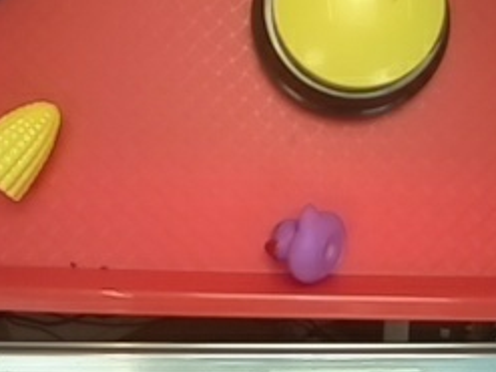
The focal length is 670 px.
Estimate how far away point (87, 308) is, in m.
0.28
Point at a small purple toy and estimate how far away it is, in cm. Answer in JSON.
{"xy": [312, 244], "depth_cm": 27.4}
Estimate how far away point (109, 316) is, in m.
0.28
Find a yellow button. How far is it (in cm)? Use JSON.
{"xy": [354, 3], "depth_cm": 26.2}
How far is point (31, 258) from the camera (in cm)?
28.9
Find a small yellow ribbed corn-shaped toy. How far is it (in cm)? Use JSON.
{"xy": [13, 149], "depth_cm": 26.8}
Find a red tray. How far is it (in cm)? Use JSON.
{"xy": [149, 234], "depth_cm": 29.1}
